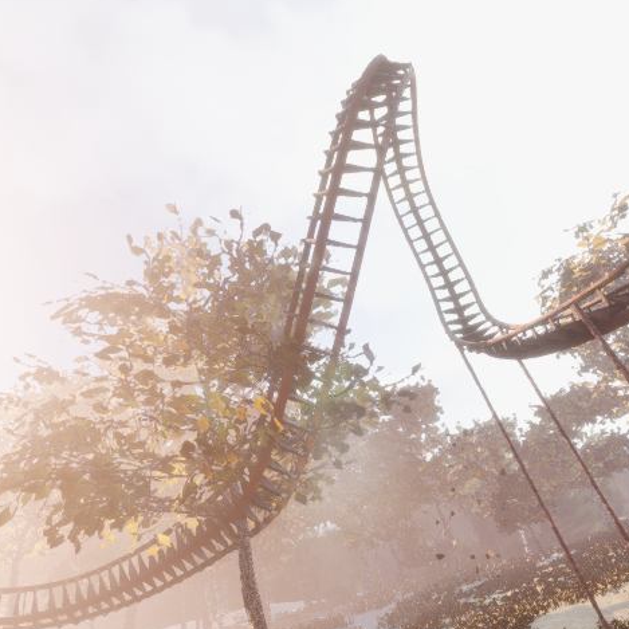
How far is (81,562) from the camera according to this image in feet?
163

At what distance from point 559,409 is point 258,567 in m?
50.9

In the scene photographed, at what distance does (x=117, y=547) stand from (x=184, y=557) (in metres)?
39.9

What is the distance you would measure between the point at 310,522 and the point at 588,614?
6548 cm

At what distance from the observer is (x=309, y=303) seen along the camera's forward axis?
14.1 m

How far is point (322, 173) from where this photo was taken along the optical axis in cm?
1559

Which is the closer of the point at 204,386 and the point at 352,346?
the point at 352,346

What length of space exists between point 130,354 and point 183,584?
79.7m

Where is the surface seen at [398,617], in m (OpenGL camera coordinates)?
(8.03, -28.79, -42.70)

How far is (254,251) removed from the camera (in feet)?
63.4

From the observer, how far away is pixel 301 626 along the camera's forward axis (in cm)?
4987

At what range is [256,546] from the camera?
197 ft

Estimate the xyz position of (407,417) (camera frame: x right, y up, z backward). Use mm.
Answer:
(14533, -16082, -68687)

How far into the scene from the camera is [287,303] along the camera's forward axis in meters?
22.4

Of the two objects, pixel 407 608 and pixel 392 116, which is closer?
pixel 392 116

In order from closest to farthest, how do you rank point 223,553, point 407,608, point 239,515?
point 239,515 → point 223,553 → point 407,608

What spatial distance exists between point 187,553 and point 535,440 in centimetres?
6198

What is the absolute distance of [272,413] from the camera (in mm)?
14123

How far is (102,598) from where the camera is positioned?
22.6 metres

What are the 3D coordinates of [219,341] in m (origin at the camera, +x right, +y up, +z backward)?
(-3.50, -0.94, -15.77)

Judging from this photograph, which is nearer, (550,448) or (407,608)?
(407,608)

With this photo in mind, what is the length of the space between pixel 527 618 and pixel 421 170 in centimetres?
2431

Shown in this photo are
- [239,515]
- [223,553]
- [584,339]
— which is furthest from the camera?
[223,553]
